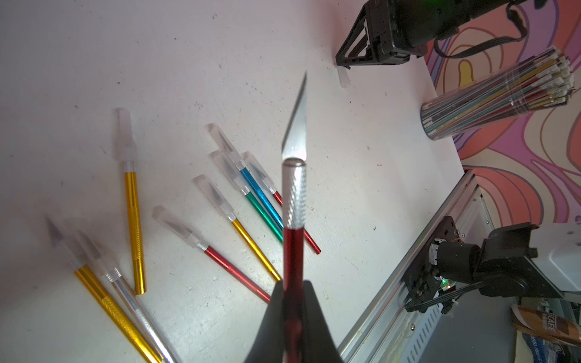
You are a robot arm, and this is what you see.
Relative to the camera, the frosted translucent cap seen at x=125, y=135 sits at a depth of 16.9 centimetres.
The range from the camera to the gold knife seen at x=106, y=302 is 15.3 centimetres.
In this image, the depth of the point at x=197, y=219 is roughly 19.3 centimetres.
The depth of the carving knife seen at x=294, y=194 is 7.2 centimetres.
